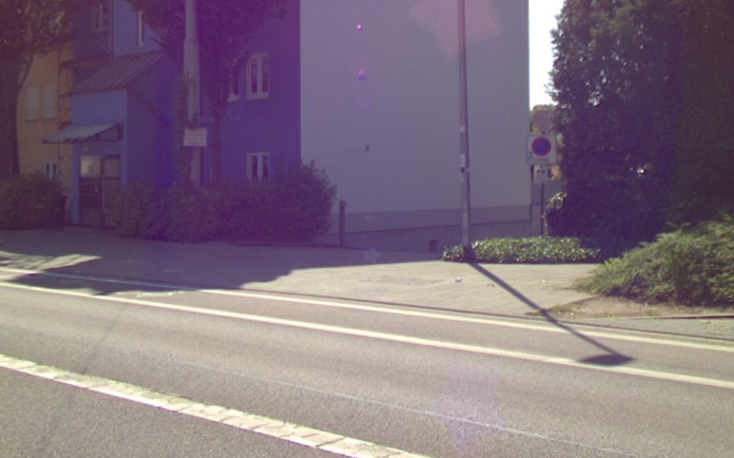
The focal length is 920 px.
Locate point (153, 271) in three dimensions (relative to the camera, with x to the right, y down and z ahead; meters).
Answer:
(-3.98, 0.76, 17.31)

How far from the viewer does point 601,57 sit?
51.4ft

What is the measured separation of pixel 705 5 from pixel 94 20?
72.4 feet

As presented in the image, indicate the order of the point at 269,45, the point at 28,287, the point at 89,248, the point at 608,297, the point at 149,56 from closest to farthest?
the point at 608,297 < the point at 28,287 < the point at 89,248 < the point at 269,45 < the point at 149,56

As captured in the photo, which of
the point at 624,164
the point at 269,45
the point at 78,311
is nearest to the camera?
the point at 78,311

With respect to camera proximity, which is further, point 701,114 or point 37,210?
point 37,210

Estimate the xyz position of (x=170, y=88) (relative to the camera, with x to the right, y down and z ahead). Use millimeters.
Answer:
(-5657, -3952, 26244)

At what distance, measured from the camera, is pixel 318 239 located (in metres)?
24.0

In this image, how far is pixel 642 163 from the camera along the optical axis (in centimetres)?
1657

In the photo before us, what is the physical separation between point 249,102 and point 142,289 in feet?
40.6

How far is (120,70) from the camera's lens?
27.4 metres

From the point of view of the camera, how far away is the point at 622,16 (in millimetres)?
16050

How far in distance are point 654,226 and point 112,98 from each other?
15.8 m

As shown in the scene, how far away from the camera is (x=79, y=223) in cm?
2708

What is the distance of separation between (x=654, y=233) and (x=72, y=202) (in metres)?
21.8

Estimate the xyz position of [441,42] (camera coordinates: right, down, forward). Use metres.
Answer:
(2.34, -5.72, 28.80)

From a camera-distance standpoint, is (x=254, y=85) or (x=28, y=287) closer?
(x=28, y=287)

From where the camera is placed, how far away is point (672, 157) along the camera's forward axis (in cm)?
1586

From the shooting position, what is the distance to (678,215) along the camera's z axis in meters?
16.0

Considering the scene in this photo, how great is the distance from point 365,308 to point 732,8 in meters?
7.96

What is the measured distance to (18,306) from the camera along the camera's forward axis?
36.9 ft

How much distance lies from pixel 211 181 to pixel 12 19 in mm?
7473

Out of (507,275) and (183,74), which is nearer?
(507,275)
